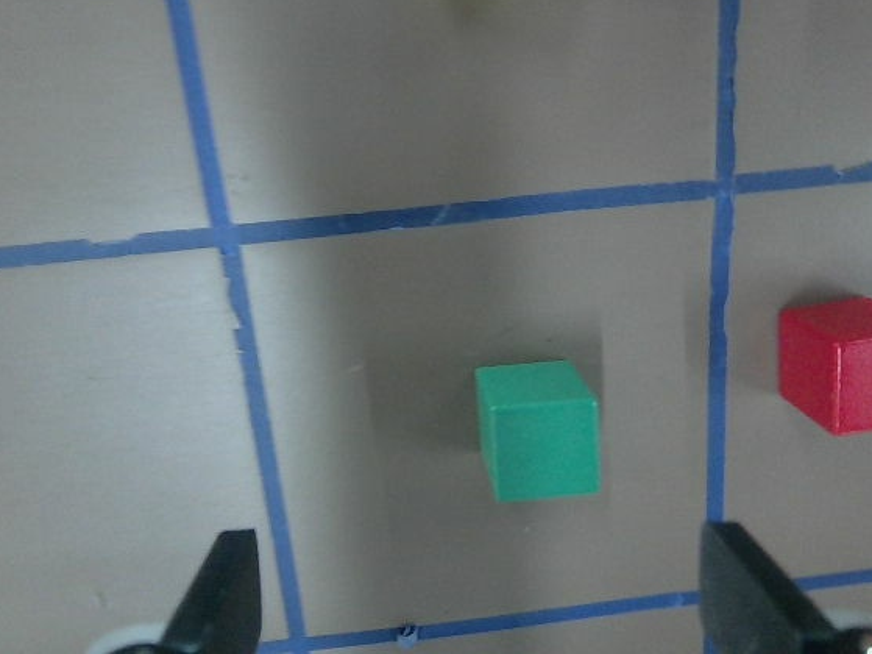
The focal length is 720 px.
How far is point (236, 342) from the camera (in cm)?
35.8
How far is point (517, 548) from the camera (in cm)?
40.1
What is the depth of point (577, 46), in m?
0.33
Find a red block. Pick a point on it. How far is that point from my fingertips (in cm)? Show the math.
Where the fingertips would meet: pixel (473, 541), depth ≈ 16.0 cm
Red block: pixel (846, 364), depth ≈ 32.9 cm
Forward = object depth - fingertip depth = 32.9 - 16.0 = 16.9 cm
Right of the fingertips ≈ 18.3 cm
Down from the fingertips ≈ -2.0 cm
Total distance = √(forward² + right² + down²) = √(16.9² + 18.3² + (-2.0)²) = 25.0 cm
